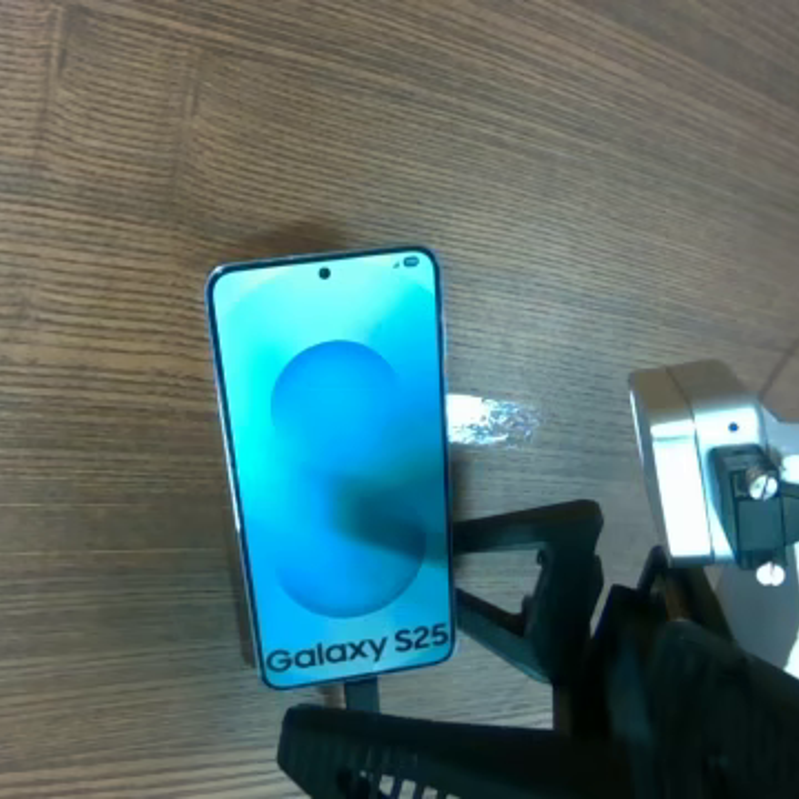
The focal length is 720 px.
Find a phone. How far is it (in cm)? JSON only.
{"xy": [327, 322], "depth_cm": 20.1}
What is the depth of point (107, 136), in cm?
19.4
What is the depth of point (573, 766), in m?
0.138
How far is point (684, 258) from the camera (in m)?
0.297
